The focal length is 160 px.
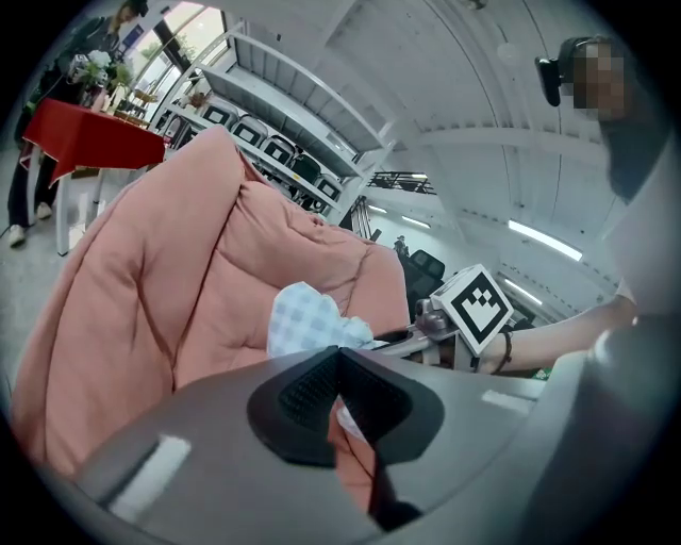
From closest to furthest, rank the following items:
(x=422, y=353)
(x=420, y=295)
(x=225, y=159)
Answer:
(x=422, y=353)
(x=225, y=159)
(x=420, y=295)

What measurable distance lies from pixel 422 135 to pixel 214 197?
311.1 centimetres

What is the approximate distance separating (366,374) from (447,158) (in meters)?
3.370

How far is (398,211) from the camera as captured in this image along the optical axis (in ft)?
16.135

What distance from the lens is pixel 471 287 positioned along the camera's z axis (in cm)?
13.0

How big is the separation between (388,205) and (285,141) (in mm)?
4359

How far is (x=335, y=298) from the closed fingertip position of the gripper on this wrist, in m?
0.311

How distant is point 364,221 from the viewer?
544.5 cm

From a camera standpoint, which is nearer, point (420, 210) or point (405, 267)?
point (405, 267)

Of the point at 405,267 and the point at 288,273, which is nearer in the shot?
the point at 288,273

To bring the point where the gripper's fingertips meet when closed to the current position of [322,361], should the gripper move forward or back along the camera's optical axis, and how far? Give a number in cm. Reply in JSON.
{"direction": "back", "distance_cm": 2.2}

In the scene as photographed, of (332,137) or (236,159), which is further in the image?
(332,137)

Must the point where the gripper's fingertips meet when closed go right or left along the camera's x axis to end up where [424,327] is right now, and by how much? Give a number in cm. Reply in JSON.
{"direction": "right", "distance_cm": 9.1}

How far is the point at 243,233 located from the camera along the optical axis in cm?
27.7

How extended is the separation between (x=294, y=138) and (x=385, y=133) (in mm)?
1323

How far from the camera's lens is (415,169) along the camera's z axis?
3.599 meters

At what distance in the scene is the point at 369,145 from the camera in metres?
1.602

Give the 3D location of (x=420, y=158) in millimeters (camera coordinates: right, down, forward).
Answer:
(1369, -1940, 2241)

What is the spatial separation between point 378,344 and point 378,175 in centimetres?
578.0

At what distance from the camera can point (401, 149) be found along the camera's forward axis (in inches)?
123.42

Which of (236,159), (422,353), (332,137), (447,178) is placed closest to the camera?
(422,353)

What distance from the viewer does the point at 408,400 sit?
0.168 feet

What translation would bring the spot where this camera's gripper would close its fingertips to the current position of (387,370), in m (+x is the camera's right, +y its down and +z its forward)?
(0.016, -0.002, -0.036)

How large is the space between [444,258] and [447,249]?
0.260 metres

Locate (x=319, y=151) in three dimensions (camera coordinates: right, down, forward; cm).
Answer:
(-22.8, -130.2, 150.0)

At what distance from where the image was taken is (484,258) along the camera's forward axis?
127.92 inches

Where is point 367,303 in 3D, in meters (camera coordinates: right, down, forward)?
(0.075, 0.092, 0.441)
